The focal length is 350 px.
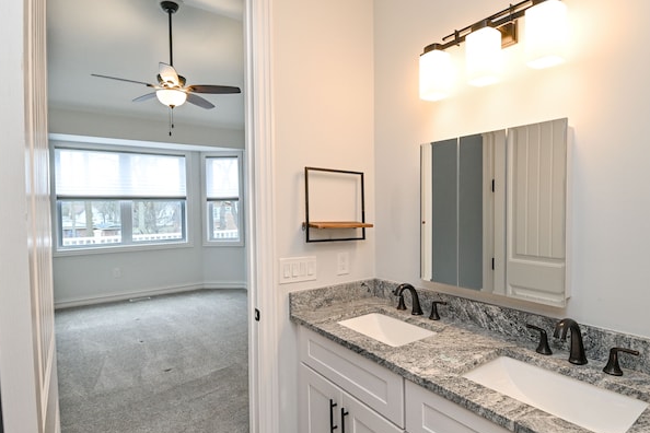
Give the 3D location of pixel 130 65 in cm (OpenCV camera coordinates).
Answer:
(-189, -148, 345)

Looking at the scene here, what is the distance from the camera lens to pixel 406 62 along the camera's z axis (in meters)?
1.74

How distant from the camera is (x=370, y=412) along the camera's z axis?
1.23 meters

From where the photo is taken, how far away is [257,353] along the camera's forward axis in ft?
5.32

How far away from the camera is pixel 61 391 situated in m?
2.56

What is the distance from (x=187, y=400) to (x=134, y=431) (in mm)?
376

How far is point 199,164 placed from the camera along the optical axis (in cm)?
580

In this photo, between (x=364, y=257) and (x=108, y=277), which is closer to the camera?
(x=364, y=257)

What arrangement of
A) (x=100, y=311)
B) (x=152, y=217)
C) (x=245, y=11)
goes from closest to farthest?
(x=245, y=11)
(x=100, y=311)
(x=152, y=217)

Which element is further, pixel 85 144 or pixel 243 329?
pixel 85 144

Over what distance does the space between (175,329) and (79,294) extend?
205 centimetres

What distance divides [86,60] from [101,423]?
309 centimetres

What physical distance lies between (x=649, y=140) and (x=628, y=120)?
8cm

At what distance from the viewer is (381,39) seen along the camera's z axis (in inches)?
74.2

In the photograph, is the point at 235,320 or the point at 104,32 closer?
the point at 104,32

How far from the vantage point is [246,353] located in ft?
10.7

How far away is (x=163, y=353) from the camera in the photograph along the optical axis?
10.8 feet

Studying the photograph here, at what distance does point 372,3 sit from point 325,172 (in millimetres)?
1009

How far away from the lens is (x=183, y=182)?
5733 mm

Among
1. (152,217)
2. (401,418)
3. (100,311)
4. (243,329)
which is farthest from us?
(152,217)

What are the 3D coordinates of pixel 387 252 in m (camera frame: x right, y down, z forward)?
(0.34, 0.19, 1.89)

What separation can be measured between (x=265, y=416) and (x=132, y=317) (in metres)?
3.52

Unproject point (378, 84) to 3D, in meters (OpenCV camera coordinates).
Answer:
(0.29, -0.72, 1.91)
